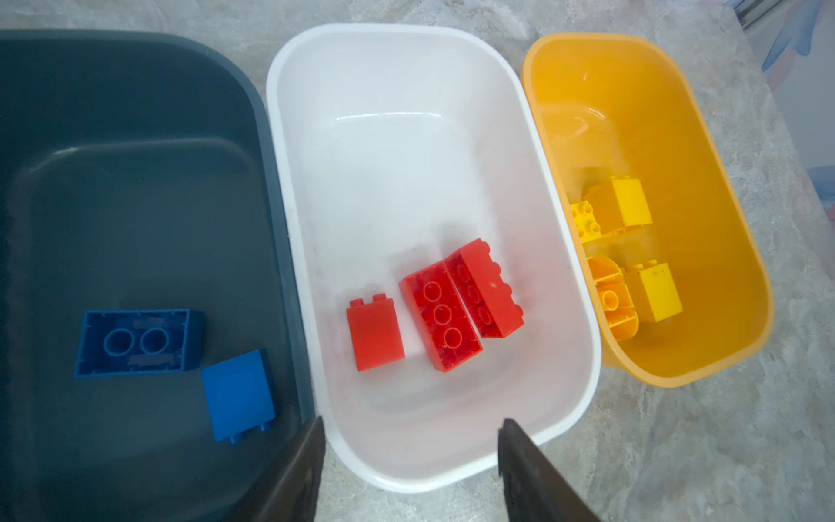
Q: in the image, relative to the small red lego near x=485, y=292, is the blue lego near x=131, y=341 left or right?
A: left
Q: In the photo, is the blue lego near x=131, y=341 right or left of the white container near x=413, y=165?
A: left
Q: With the white container near x=413, y=165 as the destination, does the blue lego near x=131, y=341 travel closer to the camera or farther from the camera?
A: farther
Q: To reach the blue lego near x=131, y=341, which vertical direction in the picture must the white container near x=413, y=165 travel?
A: down
Q: To get the small red lego near x=485, y=292 to the white container near x=413, y=165, which way does it have to go in the frame: down or up?
A: up
